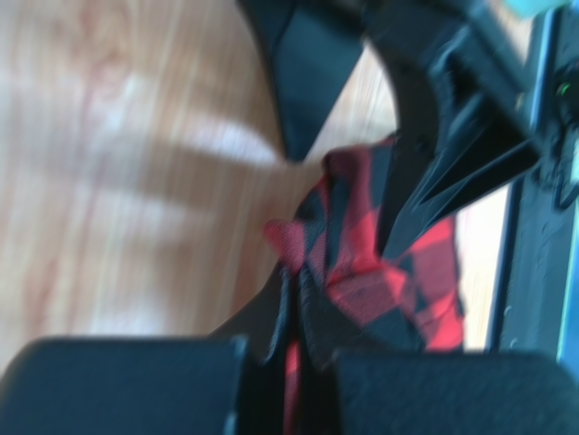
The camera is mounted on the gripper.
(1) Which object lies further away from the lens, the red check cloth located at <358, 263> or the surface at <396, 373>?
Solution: red check cloth located at <358, 263>
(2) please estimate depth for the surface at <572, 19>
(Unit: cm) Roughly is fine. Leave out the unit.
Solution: 42
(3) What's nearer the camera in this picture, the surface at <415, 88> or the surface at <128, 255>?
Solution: surface at <415, 88>
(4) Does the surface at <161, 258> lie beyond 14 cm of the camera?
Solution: Yes
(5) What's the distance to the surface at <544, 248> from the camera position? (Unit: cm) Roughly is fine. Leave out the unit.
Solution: 41
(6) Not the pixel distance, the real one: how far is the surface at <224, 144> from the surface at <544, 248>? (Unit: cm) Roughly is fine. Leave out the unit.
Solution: 37
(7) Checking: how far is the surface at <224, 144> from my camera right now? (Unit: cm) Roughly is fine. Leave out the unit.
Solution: 22
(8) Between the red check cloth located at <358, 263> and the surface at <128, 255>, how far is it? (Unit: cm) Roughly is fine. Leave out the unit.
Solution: 11
